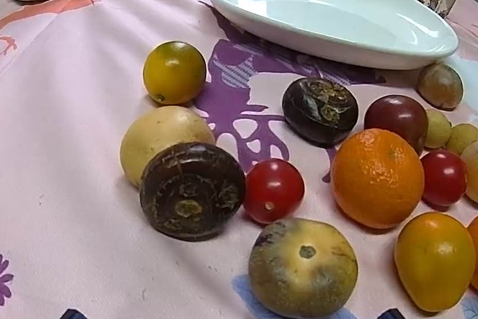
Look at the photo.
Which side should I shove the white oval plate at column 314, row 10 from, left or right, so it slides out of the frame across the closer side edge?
left
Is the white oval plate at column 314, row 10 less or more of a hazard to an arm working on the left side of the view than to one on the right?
less
